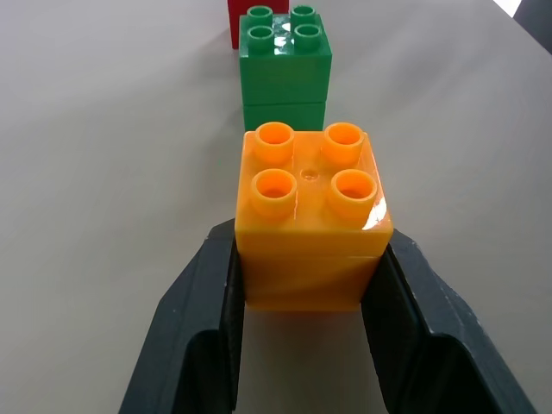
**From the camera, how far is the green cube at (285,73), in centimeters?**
11.3cm

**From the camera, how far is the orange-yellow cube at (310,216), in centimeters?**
7.1cm

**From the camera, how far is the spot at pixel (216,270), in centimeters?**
6.8cm

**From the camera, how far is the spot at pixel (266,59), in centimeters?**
11.0cm

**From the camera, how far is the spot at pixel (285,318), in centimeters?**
8.1cm

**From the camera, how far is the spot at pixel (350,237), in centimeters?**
6.9cm

